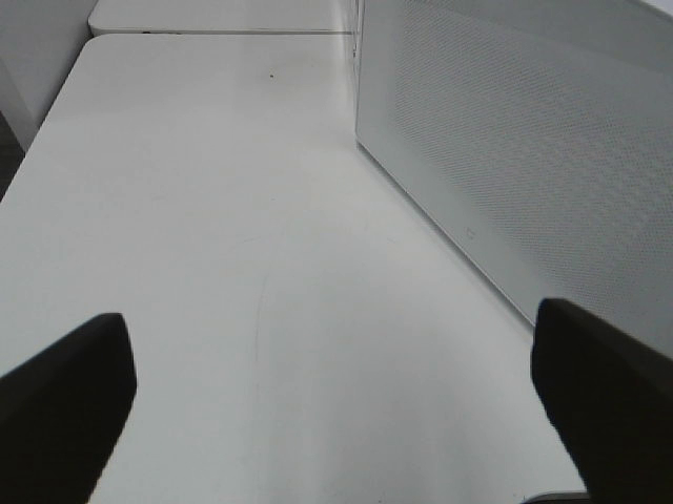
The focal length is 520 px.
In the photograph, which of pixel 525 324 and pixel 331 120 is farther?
pixel 331 120

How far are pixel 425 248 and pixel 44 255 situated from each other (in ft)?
1.091

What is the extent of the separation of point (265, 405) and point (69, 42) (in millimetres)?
543

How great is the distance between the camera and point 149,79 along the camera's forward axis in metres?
0.635

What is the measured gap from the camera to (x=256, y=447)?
0.348m

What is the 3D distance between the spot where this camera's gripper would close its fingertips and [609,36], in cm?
23.4

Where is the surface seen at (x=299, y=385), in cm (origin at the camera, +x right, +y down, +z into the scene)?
(-2.6, 11.4, 37.7)

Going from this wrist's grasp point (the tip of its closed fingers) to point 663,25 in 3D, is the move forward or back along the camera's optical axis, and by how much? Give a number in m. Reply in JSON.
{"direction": "forward", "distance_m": 0.116}

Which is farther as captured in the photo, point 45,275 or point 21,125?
point 21,125

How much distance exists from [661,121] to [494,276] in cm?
19.9

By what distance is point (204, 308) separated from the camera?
420mm

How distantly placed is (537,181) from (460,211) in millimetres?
97

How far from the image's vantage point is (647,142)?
0.866 feet

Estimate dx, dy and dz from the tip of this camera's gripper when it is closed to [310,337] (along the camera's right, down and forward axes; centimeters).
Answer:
(-1.8, 5.3, 28.2)

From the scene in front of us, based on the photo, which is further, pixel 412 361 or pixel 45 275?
pixel 45 275

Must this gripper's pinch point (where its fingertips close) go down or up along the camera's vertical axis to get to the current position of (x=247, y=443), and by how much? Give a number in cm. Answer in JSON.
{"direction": "down", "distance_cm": 11.2}

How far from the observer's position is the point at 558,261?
351 mm

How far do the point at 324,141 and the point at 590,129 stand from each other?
0.312 meters

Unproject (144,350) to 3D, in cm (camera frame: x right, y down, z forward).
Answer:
(-14.4, 9.2, 39.6)

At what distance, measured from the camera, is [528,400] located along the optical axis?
37.2cm

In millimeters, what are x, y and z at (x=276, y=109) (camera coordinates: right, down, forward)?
(-67, -137, 597)

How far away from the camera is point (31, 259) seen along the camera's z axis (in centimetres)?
45.2

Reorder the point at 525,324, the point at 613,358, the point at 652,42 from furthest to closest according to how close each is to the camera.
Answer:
the point at 525,324
the point at 652,42
the point at 613,358

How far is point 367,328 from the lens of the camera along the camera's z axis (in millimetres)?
409

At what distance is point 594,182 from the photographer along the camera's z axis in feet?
0.991

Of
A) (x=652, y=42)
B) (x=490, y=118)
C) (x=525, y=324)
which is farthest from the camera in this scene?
(x=525, y=324)

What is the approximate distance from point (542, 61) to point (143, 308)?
1.110ft
